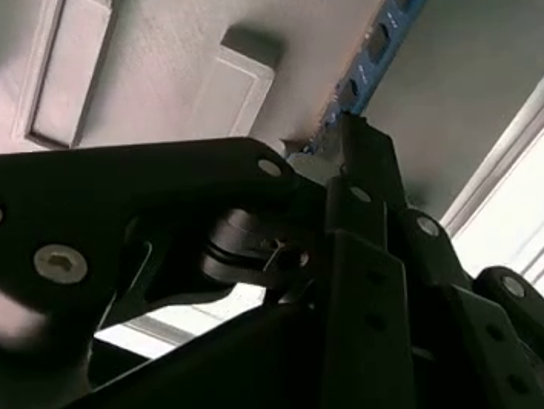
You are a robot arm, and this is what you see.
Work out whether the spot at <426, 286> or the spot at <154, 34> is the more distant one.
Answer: spot at <154, 34>
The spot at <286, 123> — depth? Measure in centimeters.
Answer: 19.1
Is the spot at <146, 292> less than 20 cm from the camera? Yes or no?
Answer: Yes
